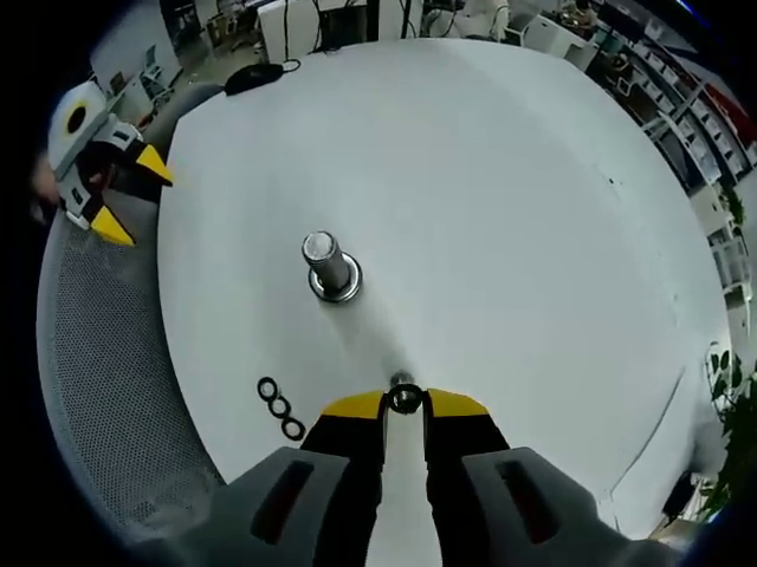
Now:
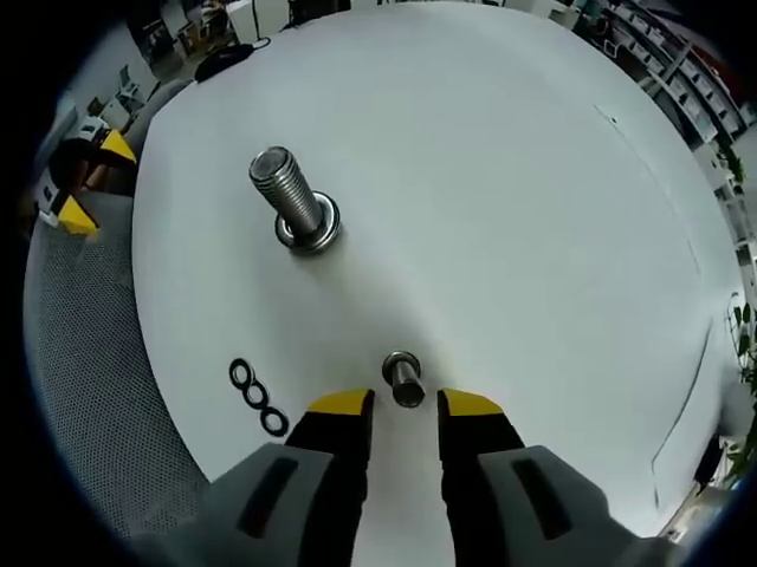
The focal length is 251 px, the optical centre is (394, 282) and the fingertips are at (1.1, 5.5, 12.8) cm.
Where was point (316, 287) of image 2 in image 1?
[338, 330]
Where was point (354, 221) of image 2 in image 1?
[371, 270]
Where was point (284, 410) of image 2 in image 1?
[303, 421]
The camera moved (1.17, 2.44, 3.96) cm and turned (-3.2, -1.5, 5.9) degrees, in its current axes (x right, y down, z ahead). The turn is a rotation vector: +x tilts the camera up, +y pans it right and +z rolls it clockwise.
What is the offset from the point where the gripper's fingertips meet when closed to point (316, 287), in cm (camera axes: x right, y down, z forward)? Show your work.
In image 1: (338, 330)
Lens distortion: small
Corrected for the turn = (338, 330) rotated by (3.2, 1.5, -5.9) degrees = (350, 320)
Disparity in x = 350 − 316 = 34 px
Pixels from centre = 350 − 394 = -44 px
Depth = (focal length × move right − pixels from centre × move ahead) ÷ disparity = (251 × 1.17 − (-44) × 3.96) ÷ 34 = (293.67 − (-174.24)) ÷ 34 = 467.91 ÷ 34 = 13.8 cm
Right of the camera = (x − centre x) × depth ÷ focal length = (316 − 394) × 13.8 ÷ 251 = -4.3 cm
Down from the camera = (y − centre y) × depth ÷ focal length = (287 − 282) × 13.8 ÷ 251 = 0.3 cm
Offset = (right, down, depth) − fingertips = (-4.3, 0.3, 13.8) − (1.1, 5.5, 12.8) = (-5.4, -5.2, 1.0) cm
Between the fingers? no
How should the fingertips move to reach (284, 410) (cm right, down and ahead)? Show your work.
In image 1: (303, 421)
Lens distortion: too large to triangulate
Depth ≈ 12.1 cm
Right of the camera ≈ -6.3 cm
Down from the camera ≈ 7.4 cm
Offset = (right, down, depth) − fingertips = (-6.3, 7.4, 12.1) − (1.1, 5.5, 12.8) = (-7.4, 1.9, -0.7) cm
Between the fingers? no
